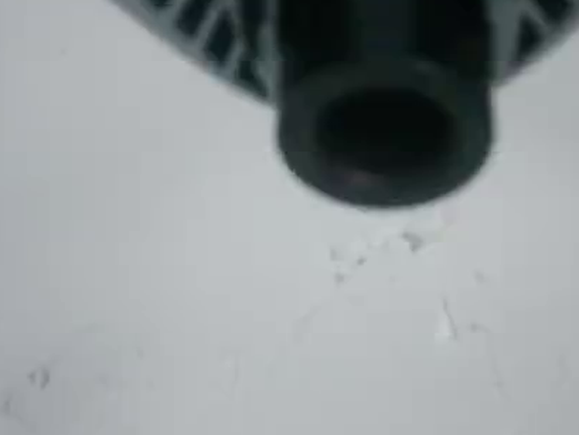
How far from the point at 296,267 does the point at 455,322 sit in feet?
0.22

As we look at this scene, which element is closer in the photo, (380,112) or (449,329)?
(380,112)

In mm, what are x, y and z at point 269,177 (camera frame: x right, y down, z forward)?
(-7, -14, 228)

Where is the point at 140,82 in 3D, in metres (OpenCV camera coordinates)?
(-0.049, -0.045, 0.214)

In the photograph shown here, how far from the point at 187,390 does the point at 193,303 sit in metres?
0.04

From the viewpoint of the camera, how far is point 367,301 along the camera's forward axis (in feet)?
0.82

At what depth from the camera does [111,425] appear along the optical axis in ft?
0.89

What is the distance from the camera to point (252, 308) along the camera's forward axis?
0.820 ft

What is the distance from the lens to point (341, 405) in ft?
0.88

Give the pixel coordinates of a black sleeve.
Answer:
[385, 126]

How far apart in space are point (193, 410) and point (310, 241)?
3.52 inches

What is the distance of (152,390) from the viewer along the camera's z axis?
265 millimetres

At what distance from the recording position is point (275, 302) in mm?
249

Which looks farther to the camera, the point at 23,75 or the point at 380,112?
the point at 23,75

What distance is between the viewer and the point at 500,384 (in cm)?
26.5

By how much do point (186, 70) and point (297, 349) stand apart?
0.12 meters

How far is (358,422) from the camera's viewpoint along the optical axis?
272 mm
